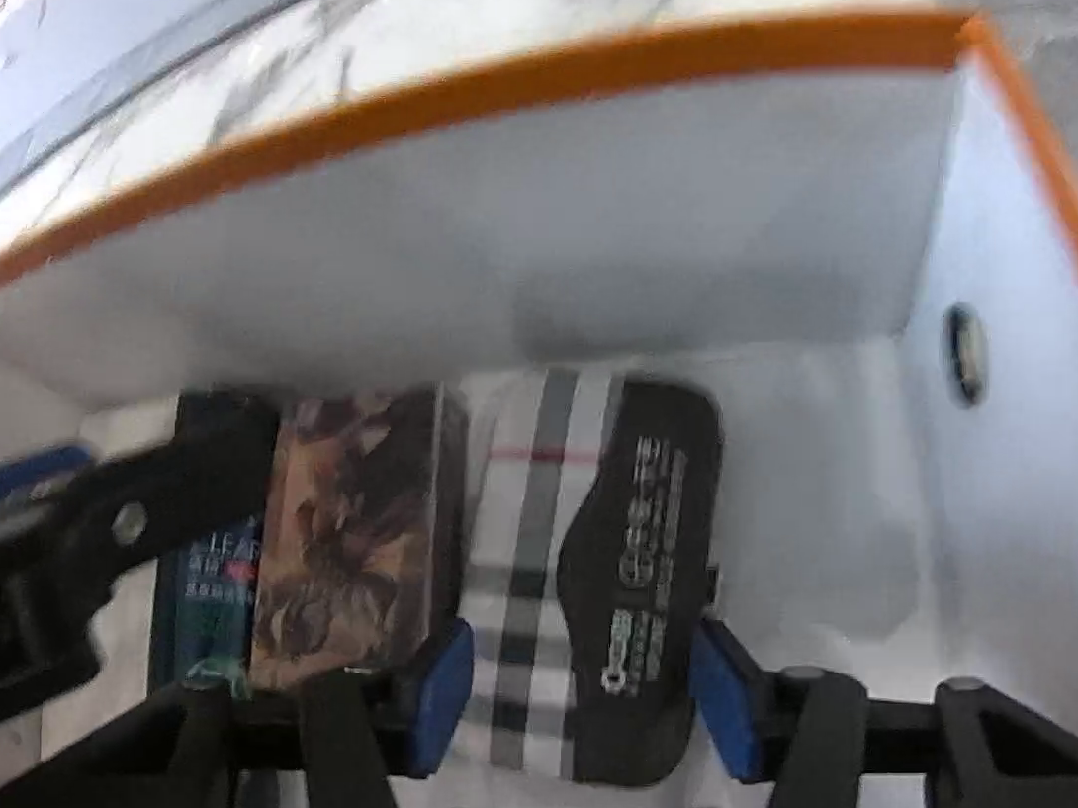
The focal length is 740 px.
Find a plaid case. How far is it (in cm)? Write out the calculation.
Pixel: (555, 422)
Opposite edges: (506, 768), (557, 368)
Size in the image = √((557 − 506)² + (768 − 368)²) = 403 px
Actual size ≈ 10.6 cm
Distance = focal length × actual size / size in the image = 740 × 10.6 / 403 = 19.5 cm
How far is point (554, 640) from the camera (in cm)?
17.6
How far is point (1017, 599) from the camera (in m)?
0.129
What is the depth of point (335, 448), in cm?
20.9
